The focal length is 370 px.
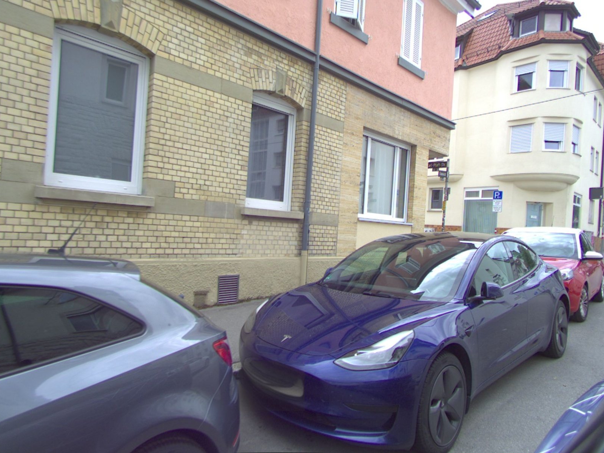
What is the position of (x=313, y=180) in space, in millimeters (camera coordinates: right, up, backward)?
(214, 857, -7269)

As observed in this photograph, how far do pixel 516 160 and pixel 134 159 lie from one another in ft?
66.7

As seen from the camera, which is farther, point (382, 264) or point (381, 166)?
point (381, 166)

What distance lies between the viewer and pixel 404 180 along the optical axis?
10064mm

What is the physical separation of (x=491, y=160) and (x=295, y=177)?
1821cm

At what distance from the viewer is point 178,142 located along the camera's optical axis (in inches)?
209

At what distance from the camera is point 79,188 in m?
4.65

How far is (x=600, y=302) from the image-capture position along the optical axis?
759 cm

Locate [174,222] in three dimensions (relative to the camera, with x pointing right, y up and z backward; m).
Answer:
(-1.85, 0.06, -5.33)

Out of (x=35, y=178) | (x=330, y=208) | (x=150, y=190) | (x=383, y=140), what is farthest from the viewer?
(x=383, y=140)

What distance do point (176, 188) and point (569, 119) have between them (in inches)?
837

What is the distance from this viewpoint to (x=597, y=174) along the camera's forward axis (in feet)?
79.9

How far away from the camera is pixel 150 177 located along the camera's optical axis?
199 inches

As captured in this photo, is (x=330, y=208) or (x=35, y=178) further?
(x=330, y=208)

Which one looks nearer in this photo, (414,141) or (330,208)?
(330,208)

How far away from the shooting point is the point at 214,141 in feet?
18.7

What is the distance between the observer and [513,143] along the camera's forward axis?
20.4 metres

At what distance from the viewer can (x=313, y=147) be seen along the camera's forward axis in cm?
700

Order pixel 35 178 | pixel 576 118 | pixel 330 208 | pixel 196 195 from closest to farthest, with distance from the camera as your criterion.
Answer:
pixel 35 178 < pixel 196 195 < pixel 330 208 < pixel 576 118

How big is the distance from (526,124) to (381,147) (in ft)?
48.5

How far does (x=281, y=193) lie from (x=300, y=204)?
434mm

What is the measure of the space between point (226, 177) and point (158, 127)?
1.28 m

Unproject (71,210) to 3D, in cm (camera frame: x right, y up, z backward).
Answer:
(-281, 19, -440)
